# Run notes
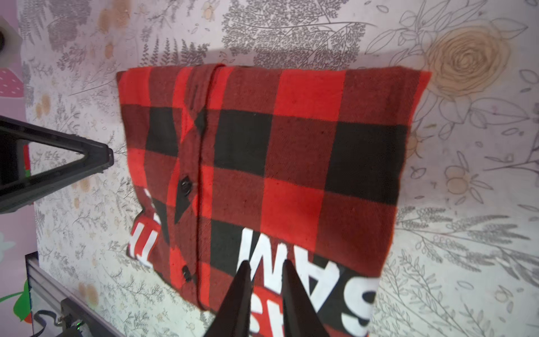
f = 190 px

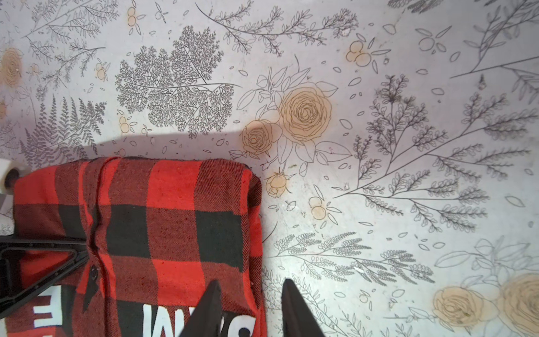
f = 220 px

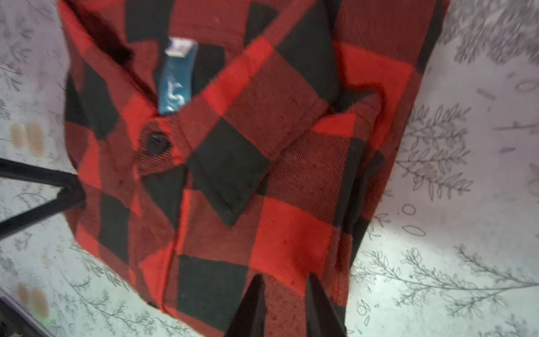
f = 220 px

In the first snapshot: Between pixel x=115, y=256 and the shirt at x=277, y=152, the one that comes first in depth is the shirt at x=277, y=152.
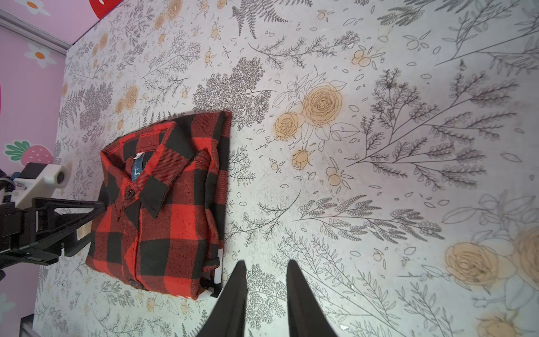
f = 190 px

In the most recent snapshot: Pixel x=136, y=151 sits 25.4 cm from the camera.
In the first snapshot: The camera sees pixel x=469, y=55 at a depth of 11.5 cm.
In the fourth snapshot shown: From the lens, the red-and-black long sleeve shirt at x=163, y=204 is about 22.6 cm away.
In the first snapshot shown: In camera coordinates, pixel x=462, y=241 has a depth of 12.3 cm.
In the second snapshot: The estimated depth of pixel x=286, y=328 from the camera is 8.6 cm.
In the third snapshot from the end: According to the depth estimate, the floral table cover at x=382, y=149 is 16.0 cm from the camera.
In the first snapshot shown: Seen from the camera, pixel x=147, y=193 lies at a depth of 19.2 cm.
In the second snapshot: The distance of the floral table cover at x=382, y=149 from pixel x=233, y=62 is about 13.1 cm.
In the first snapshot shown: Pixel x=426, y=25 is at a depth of 12.2 cm.
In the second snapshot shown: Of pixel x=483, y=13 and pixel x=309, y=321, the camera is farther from pixel x=483, y=13.
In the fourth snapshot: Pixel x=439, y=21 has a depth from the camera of 15.4 cm.
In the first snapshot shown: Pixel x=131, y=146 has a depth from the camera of 19.6 cm.
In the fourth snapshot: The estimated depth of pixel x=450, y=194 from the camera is 14.0 cm.
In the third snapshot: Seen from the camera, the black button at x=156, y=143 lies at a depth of 11.8 cm.
